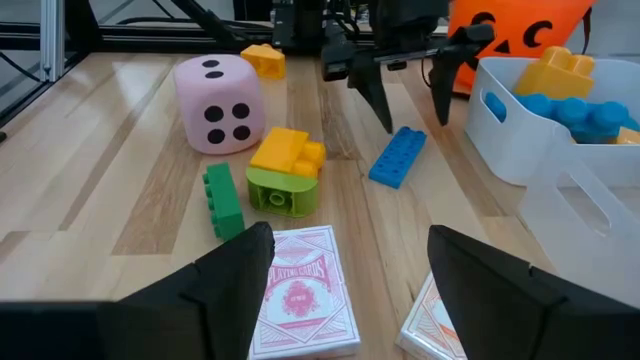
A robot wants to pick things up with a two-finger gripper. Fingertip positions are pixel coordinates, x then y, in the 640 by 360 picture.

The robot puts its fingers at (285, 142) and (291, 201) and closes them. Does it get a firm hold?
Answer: No

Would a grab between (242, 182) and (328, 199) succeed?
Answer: Yes

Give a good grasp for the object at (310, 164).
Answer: [[244, 176], [326, 186]]

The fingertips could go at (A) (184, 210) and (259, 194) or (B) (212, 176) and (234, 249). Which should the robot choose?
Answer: B

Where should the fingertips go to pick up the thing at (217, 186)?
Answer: [[196, 245], [263, 215]]

